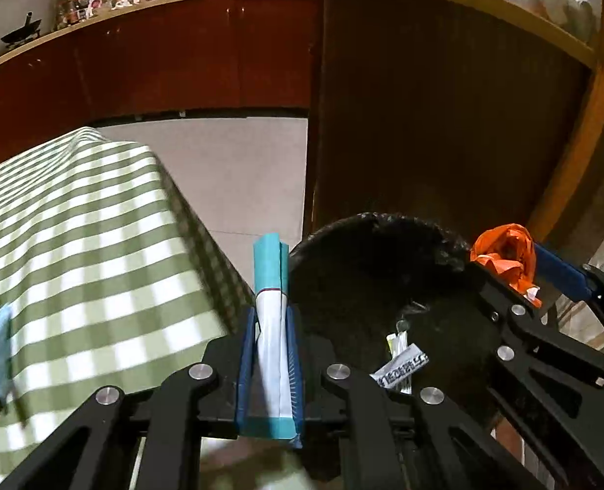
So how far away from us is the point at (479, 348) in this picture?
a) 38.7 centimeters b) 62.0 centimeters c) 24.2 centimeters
c)
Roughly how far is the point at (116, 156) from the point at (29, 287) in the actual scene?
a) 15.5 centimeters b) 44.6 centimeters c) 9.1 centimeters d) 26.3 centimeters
a)
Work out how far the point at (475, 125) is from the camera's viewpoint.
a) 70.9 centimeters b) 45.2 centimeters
b)
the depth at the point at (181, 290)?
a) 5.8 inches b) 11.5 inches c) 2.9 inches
a)
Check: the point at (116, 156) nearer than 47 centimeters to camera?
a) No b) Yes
b)
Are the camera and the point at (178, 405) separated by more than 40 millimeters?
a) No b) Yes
b)
